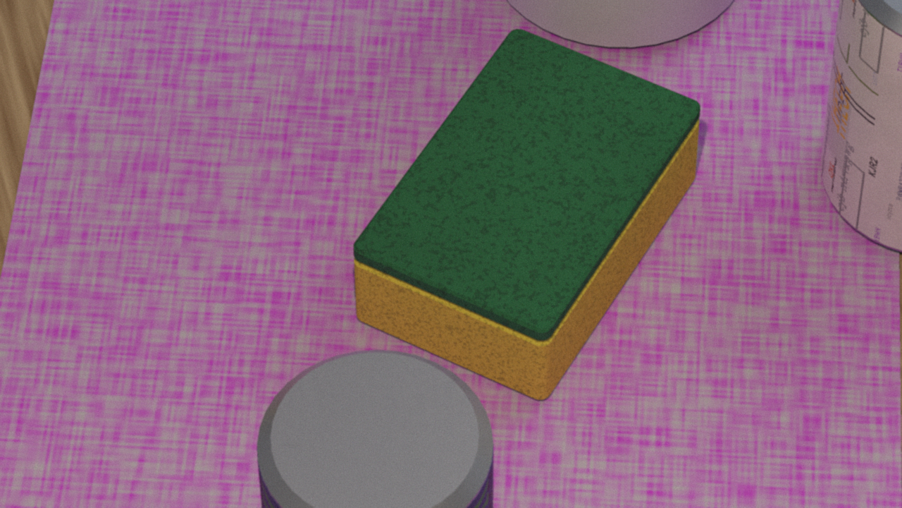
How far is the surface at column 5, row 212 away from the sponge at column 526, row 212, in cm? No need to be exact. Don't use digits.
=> eighteen centimetres
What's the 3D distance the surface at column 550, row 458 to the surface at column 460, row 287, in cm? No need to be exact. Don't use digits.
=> six centimetres
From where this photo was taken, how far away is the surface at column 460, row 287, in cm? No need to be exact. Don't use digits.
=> one hundred eleven centimetres
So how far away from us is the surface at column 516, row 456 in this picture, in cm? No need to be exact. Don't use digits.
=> one hundred twelve centimetres
